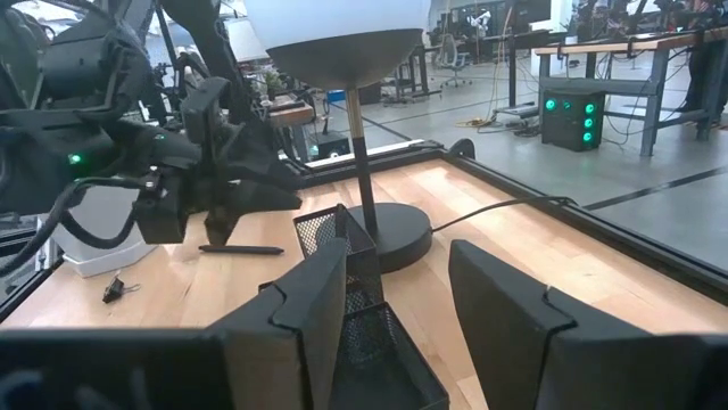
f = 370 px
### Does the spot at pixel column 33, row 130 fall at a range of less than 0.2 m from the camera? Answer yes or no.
No

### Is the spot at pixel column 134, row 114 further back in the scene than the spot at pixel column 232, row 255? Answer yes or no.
No

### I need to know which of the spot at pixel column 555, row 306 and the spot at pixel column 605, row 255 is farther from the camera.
spot at pixel column 605, row 255

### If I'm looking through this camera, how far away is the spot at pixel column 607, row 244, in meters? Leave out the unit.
0.428

